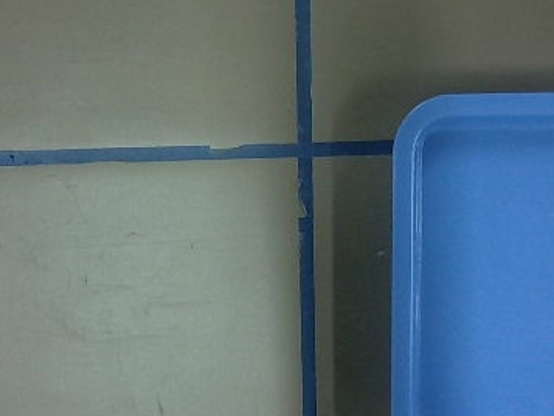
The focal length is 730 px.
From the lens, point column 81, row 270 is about 50.4 centimeters away.
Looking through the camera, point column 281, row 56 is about 47.7 centimeters away.
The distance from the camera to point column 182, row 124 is 48.6 centimeters.
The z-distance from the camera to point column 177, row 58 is 47.7 centimeters.
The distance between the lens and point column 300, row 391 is 52.4 centimeters.
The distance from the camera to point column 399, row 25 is 47.5 centimeters.
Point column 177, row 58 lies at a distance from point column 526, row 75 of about 23.4 centimeters.
